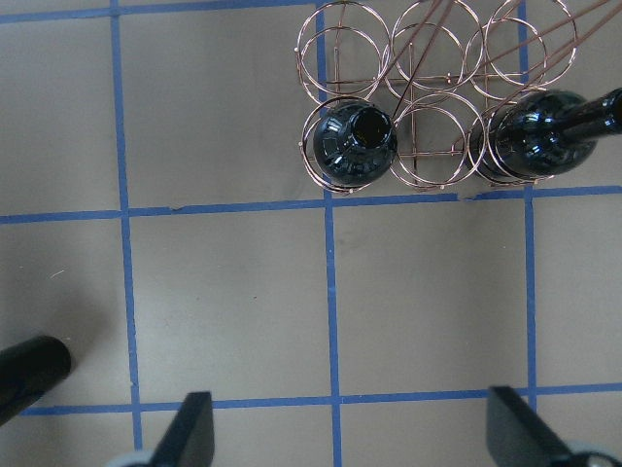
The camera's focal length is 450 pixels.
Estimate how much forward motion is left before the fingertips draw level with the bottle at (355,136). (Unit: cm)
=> Something like 12.9cm.
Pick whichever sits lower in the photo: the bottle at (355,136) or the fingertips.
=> In the photo, the fingertips appear lower than the bottle at (355,136).
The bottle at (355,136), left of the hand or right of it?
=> For the bottle at (355,136), it's right.
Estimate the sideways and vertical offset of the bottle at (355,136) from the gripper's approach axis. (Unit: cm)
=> Shift 1.4cm right and 10.7cm up.
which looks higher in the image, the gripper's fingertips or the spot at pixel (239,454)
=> In the image, the gripper's fingertips appear higher than the spot at pixel (239,454).
